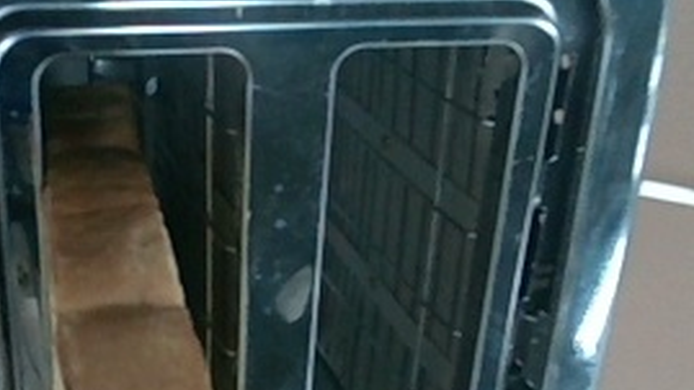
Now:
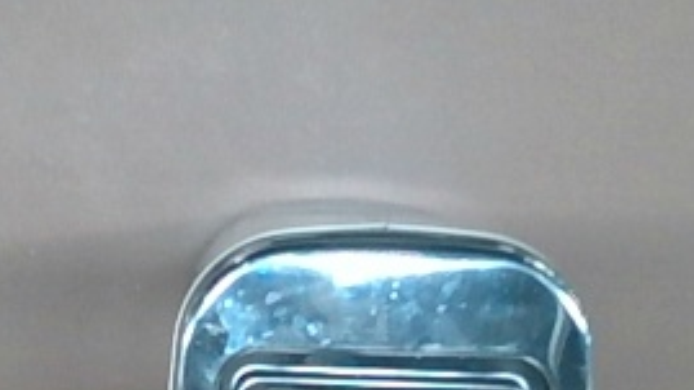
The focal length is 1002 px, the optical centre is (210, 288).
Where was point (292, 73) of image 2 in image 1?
out of view
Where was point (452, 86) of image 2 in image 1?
out of view
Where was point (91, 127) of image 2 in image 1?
out of view
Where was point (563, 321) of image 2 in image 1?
out of view
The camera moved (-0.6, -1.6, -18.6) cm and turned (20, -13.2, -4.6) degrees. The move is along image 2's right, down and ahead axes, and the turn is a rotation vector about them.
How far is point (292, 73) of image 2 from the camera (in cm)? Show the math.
In image 1: out of view, so can't triangulate
Depth by eye ≈ 52.0 cm
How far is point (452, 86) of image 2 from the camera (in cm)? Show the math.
In image 1: out of view, so can't triangulate
Depth by eye ≈ 51.9 cm
